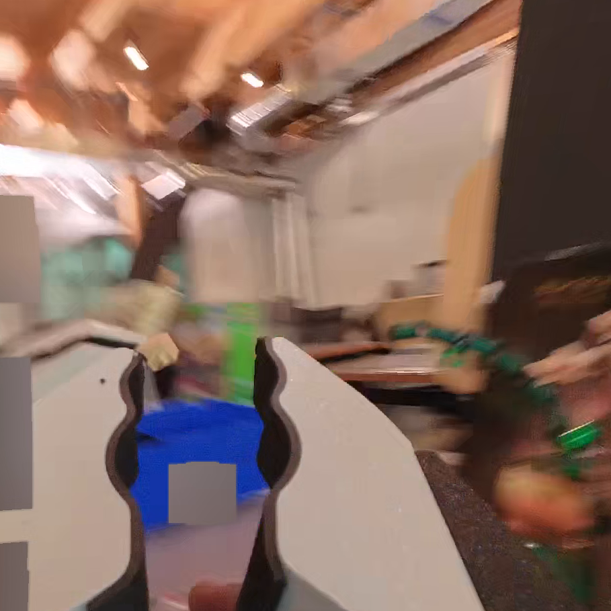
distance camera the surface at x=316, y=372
Roughly 0.115 m.
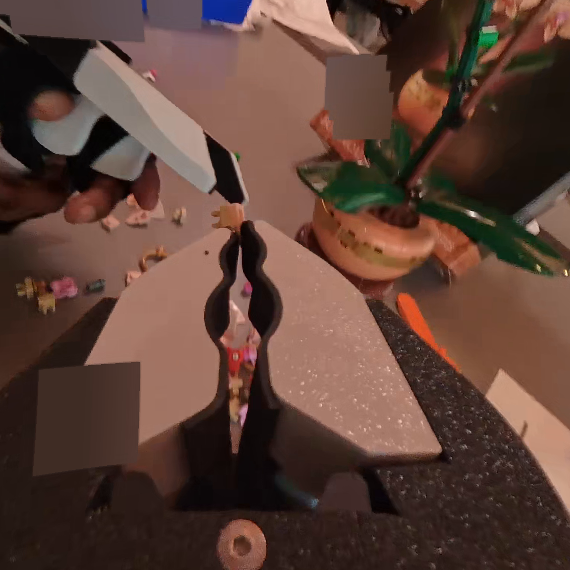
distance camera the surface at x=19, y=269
Roughly 0.212 m.
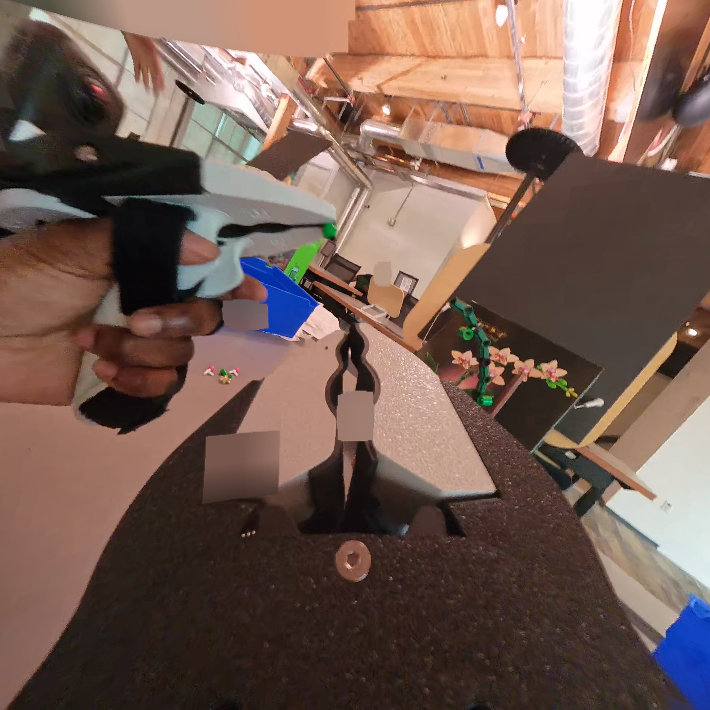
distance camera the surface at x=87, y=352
Roughly 0.141 m.
